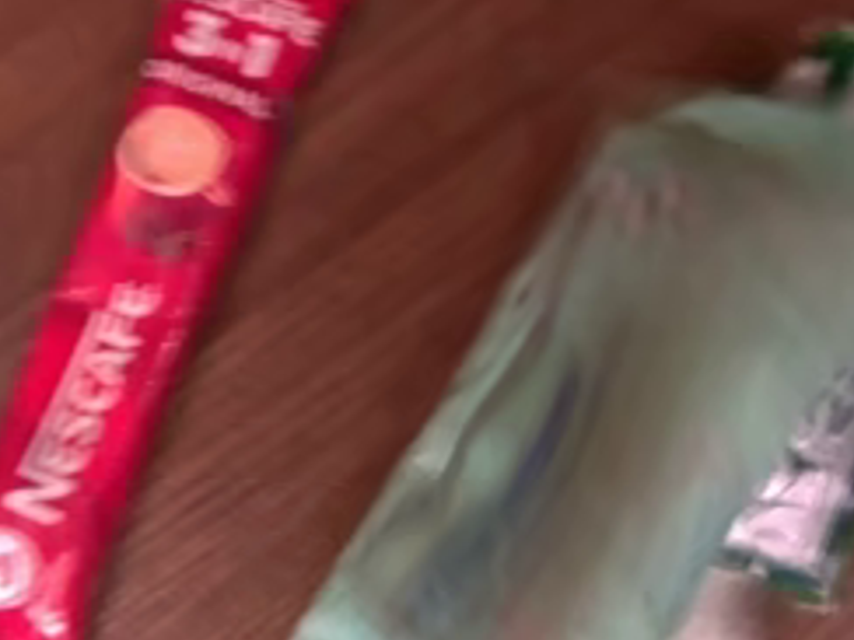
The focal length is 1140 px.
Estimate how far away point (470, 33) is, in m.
0.227
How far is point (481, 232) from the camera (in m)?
0.222
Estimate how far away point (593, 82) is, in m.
0.224
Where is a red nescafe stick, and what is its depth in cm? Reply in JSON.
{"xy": [134, 309], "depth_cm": 21.4}
